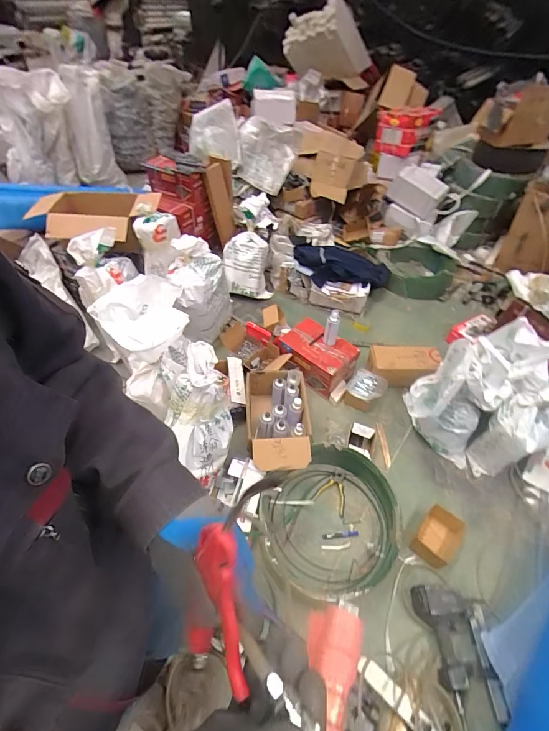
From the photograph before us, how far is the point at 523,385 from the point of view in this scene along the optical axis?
1585 mm

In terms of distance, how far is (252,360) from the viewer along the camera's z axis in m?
1.940

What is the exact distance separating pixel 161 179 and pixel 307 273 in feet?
3.680

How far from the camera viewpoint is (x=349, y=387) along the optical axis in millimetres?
1788

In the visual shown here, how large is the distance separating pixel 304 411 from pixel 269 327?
2.196 feet

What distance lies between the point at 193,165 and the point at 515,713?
2850mm

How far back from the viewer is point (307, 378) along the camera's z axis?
5.940ft

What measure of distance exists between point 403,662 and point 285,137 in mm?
2878

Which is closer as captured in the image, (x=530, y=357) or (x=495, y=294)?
(x=530, y=357)

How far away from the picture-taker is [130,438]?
0.368m

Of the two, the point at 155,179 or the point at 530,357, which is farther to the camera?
the point at 155,179

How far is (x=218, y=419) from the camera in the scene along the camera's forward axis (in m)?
1.367

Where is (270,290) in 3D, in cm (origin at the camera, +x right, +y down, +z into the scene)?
(-2.7, -50.7, 241.1)

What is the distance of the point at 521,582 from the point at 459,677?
1.421 feet

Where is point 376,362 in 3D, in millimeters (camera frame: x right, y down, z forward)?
(532, -18, 1851)

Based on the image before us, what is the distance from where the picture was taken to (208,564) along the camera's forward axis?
11.93 inches

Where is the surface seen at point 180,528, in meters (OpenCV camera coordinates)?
(-0.087, 0.150, 0.328)

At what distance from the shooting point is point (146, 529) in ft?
1.074

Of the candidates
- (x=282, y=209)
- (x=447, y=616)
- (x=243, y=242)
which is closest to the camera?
(x=447, y=616)

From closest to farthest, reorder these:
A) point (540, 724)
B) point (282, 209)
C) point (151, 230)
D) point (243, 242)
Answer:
point (540, 724) → point (151, 230) → point (243, 242) → point (282, 209)

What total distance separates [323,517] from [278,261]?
1.562 meters

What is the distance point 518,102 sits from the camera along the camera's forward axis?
80.15 inches

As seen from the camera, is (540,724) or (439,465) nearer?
(540,724)
